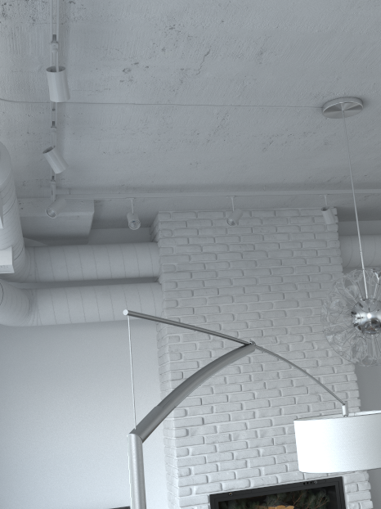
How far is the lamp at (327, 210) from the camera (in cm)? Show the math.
Endpoints: (324, 195), (334, 223)
Physical size: about 24.8 cm
Apparent size = sqrt((334 - 324)^2 + (223 - 195)^2) = 30 px
Focal length: about 730 px
Distance from the camera = focal length * physical size / apparent size = 730 * 24.8 / 30 = 603.5 cm
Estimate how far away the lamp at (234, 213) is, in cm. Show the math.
Endpoints: (233, 197), (228, 224)
Physical size: about 22.0 cm
Apparent size = sqrt((233 - 228)^2 + (224 - 197)^2) = 27 px
Distance from the camera = focal length * physical size / apparent size = 730 * 22.0 / 27 = 594.8 cm
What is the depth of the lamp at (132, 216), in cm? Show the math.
Endpoints: (130, 199), (138, 228)
Physical size: about 23.4 cm
Apparent size = sqrt((138 - 130)^2 + (228 - 199)^2) = 30 px
Distance from the camera = focal length * physical size / apparent size = 730 * 23.4 / 30 = 569.4 cm
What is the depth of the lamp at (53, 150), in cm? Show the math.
Endpoints: (51, 128), (64, 171)
Physical size: about 25.2 cm
Apparent size = sqrt((64 - 51)^2 + (171 - 128)^2) = 45 px
Distance from the camera = focal length * physical size / apparent size = 730 * 25.2 / 45 = 408.8 cm
